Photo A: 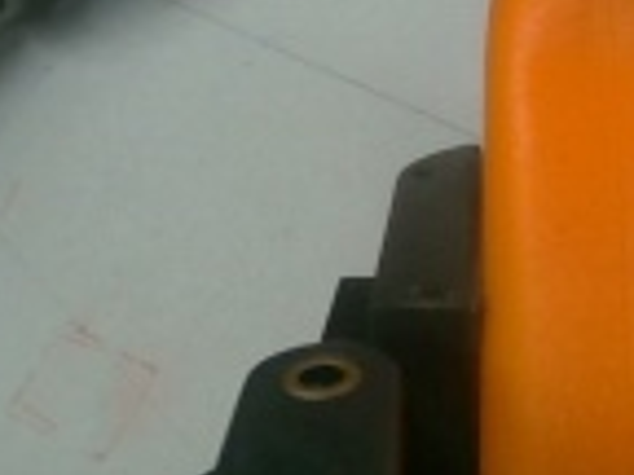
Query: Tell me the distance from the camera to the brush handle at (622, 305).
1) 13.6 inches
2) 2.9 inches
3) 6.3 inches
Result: 2
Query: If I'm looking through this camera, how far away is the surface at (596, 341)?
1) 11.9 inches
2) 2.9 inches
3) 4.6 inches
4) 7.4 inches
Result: 2
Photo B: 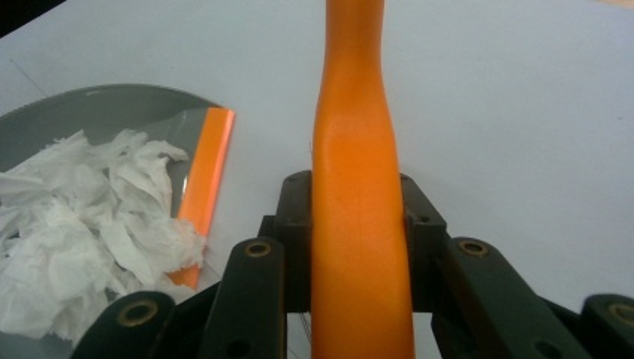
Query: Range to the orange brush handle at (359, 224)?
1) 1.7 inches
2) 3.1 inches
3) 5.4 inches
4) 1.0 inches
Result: 2
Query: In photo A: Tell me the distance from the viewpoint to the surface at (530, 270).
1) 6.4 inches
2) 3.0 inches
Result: 2
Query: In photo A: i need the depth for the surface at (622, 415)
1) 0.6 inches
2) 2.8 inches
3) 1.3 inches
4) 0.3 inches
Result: 2
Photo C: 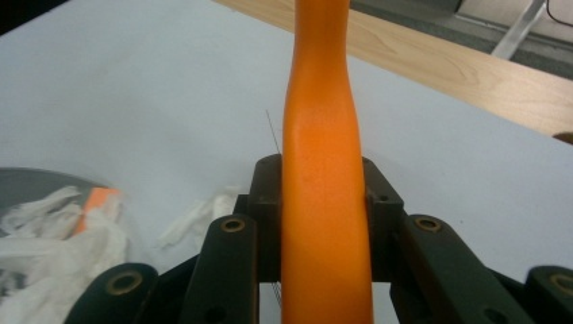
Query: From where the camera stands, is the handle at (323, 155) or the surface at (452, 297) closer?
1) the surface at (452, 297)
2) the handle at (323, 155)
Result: 1
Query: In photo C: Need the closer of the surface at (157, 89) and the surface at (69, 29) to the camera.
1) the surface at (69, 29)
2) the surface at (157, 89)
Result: 2
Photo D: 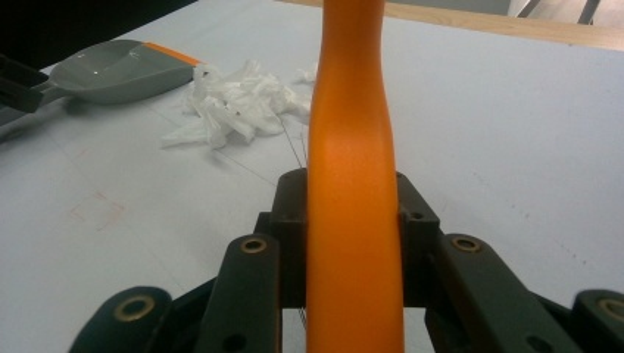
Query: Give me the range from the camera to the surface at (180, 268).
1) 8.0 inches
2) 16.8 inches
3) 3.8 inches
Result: 1
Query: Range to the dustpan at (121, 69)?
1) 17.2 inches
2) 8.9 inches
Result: 1
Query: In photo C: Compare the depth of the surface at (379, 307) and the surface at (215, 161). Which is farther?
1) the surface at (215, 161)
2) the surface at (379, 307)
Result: 1
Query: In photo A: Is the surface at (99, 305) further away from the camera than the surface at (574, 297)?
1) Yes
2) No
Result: 1
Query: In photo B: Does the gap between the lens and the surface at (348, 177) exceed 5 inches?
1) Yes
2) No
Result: 2
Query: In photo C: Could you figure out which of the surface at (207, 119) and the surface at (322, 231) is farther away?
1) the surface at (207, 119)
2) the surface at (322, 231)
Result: 1
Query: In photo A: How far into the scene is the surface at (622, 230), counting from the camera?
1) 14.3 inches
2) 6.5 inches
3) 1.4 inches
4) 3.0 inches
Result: 4
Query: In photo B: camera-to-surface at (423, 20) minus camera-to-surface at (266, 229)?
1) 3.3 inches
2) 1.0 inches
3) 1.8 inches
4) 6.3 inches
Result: 4
